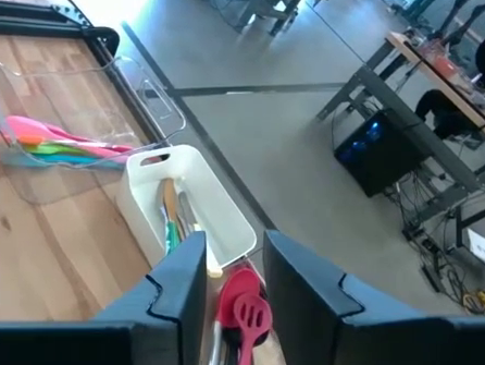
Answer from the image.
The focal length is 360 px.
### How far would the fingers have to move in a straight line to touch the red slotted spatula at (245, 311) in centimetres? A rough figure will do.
39 cm.

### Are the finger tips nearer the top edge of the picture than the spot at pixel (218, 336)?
Yes.

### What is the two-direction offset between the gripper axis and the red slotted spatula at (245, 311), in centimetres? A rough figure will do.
Right by 4 cm, down by 26 cm.

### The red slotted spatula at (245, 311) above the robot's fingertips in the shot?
No.

